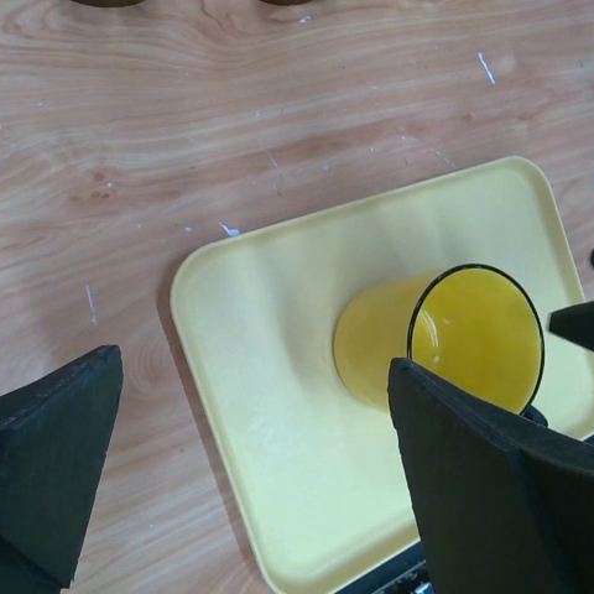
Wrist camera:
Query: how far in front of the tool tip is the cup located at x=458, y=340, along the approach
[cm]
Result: 9.7 cm forward.
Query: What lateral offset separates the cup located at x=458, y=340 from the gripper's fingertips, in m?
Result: It's 0.127 m right.
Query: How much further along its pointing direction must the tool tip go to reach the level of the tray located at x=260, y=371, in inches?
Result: That'd be 2.9 in.
